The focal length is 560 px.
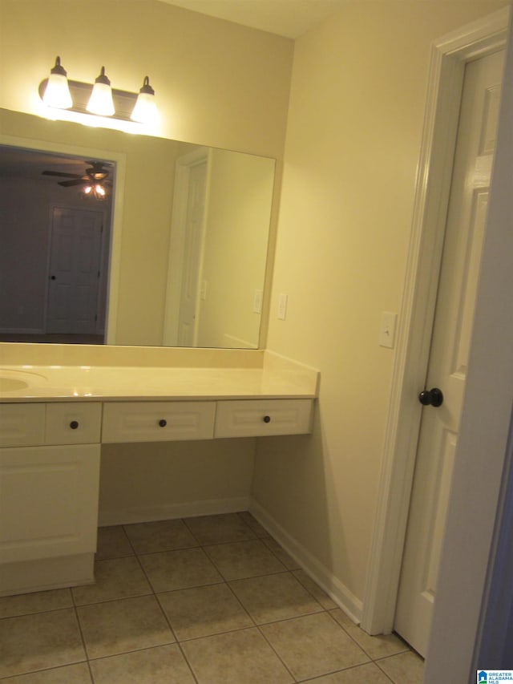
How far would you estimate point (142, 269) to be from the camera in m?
2.68

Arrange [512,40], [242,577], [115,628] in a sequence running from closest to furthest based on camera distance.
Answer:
[512,40] < [115,628] < [242,577]

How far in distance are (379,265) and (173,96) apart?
1272 millimetres

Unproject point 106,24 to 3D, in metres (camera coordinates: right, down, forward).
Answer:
(-0.64, -1.36, 2.42)

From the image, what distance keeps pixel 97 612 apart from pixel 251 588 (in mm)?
626

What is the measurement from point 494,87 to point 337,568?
186cm

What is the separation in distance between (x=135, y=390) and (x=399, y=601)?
1.28 meters

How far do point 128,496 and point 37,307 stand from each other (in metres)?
1.03

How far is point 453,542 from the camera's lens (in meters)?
0.85

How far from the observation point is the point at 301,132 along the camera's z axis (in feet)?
8.82

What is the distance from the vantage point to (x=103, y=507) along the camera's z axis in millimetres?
2764

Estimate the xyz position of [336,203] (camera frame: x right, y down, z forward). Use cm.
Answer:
(34, -59, 239)

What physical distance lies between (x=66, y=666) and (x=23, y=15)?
243 centimetres

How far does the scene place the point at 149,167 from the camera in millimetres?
2613

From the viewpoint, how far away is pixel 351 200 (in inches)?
90.1

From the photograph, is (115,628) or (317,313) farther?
(317,313)

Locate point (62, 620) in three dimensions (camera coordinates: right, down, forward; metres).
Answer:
(-0.70, 1.00, 2.04)

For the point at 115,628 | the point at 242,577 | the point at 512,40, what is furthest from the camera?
the point at 242,577

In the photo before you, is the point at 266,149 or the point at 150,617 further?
the point at 266,149

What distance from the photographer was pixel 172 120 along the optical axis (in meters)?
2.60

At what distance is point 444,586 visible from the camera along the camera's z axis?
2.85 feet

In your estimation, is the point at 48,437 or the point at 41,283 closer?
the point at 48,437

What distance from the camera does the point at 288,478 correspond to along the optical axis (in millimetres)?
2752
